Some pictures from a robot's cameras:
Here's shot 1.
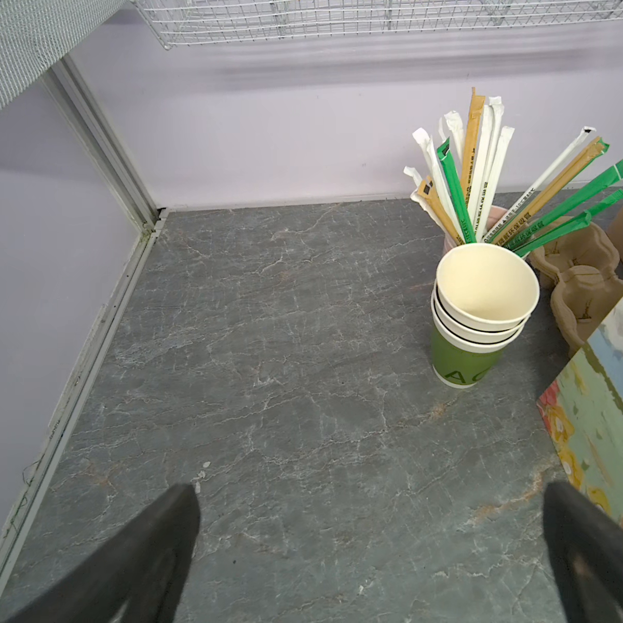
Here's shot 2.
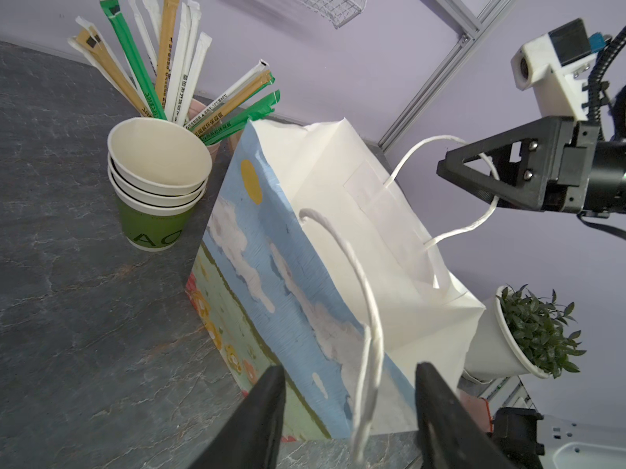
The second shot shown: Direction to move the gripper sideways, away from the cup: right.
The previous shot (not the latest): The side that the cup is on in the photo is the right.
